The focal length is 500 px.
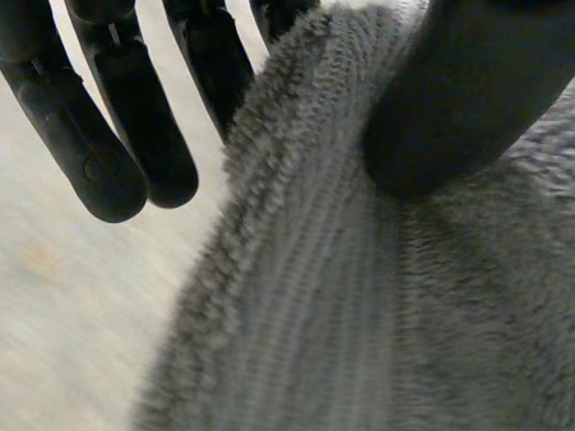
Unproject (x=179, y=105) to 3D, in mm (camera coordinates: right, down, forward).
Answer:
(-126, -128, 575)

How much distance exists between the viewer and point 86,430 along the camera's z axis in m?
0.495

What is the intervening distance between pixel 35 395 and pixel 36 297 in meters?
0.098

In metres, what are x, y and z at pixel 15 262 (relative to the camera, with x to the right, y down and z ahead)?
(-0.283, 0.049, 0.503)

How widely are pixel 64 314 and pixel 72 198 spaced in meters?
0.123

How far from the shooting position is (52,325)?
50.3 cm

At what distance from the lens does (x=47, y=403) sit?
490 millimetres

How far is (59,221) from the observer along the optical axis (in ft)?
1.706

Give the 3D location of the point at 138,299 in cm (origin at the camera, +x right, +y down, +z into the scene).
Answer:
(-16.0, 8.9, 52.7)

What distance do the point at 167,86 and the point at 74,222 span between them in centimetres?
18.9

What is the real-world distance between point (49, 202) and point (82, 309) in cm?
12.0

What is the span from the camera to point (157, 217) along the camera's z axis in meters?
0.546

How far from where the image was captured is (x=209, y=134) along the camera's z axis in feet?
1.888

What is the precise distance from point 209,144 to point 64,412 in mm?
323

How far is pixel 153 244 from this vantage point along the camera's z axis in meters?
0.541

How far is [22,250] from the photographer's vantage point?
50.6 cm

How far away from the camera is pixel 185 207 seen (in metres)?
0.556

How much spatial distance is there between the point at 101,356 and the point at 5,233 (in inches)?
6.41
